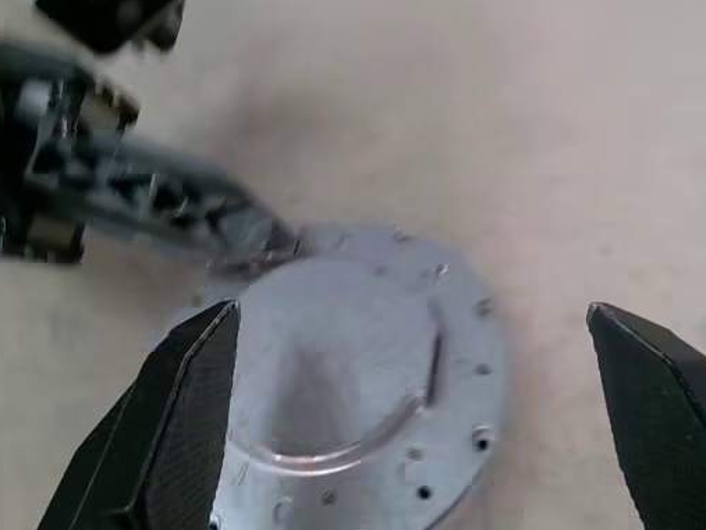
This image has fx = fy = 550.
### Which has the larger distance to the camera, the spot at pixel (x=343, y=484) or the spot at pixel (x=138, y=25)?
spot at pixel (x=138, y=25)

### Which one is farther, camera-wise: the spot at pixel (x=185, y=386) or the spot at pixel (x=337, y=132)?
spot at pixel (x=337, y=132)

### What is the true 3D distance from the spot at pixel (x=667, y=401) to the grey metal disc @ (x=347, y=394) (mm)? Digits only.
72

